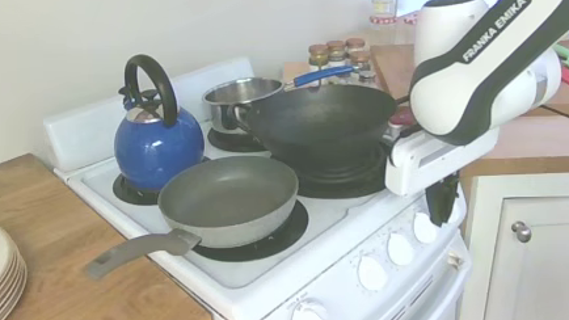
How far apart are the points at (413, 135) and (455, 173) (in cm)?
12.0
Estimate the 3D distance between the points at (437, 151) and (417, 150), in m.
0.045
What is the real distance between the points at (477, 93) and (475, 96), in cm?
0.4
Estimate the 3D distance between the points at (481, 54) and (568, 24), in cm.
7.8
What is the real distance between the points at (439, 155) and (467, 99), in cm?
21.2
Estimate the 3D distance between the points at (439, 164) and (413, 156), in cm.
6.2
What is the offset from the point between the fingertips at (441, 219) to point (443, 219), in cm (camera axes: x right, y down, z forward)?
-0.2, -0.4, -1.6
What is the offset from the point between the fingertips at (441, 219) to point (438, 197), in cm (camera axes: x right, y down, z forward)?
-1.7, -4.1, -3.7
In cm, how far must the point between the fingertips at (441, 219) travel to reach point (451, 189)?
6.0
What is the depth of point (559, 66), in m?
0.565
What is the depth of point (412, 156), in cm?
67.0
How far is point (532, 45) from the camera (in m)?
0.448
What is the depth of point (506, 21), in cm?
46.1
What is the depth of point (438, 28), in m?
0.620
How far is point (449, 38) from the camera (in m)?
0.618
